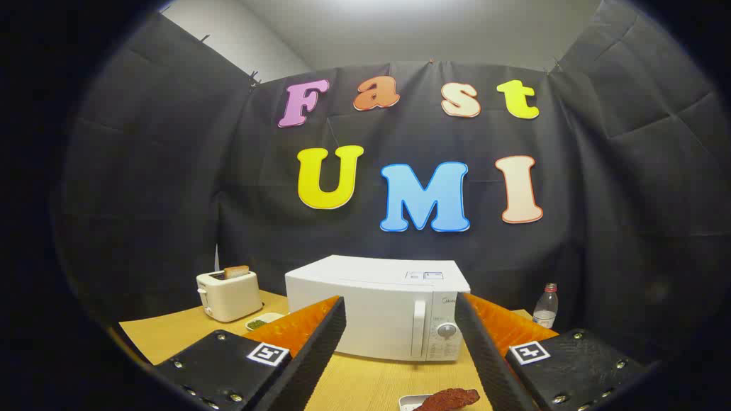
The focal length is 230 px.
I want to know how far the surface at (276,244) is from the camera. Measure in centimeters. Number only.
96.2

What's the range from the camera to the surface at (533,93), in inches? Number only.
30.7

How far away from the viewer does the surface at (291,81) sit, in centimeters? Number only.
114.9

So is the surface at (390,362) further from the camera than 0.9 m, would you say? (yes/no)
No.

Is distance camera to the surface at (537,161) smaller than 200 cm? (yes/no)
Yes.

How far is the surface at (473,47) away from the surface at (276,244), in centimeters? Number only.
262.9

